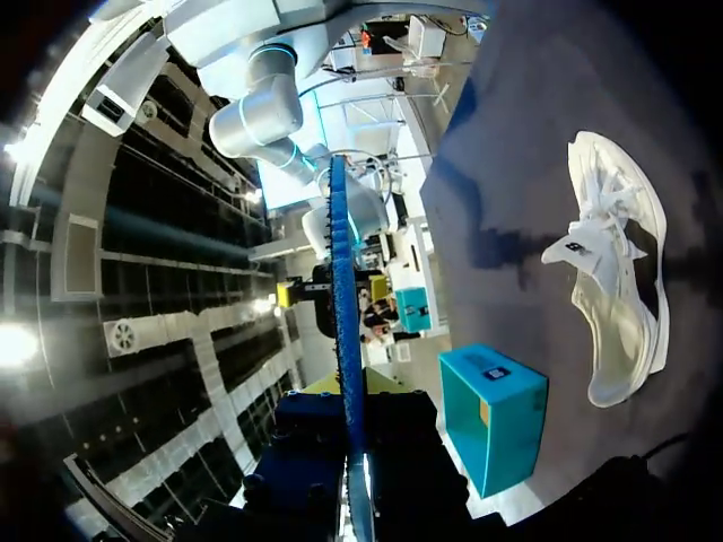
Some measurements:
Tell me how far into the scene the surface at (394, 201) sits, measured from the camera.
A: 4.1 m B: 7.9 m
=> A: 4.1 m
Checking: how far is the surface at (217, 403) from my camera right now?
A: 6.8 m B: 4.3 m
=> B: 4.3 m
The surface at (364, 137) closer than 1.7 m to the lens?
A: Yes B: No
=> B: No
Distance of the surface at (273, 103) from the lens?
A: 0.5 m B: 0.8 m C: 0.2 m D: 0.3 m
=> D: 0.3 m
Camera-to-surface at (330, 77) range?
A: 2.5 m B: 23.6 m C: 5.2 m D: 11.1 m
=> A: 2.5 m
